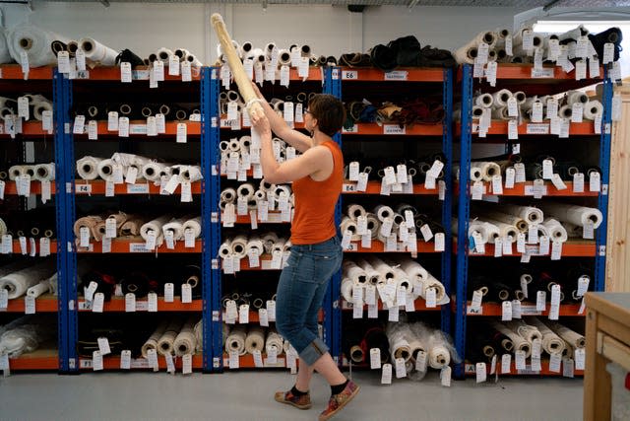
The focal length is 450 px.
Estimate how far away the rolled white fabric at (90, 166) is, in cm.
340.0
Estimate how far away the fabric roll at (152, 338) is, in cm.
349.0
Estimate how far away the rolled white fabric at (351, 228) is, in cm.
341.2
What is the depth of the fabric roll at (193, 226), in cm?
343.7
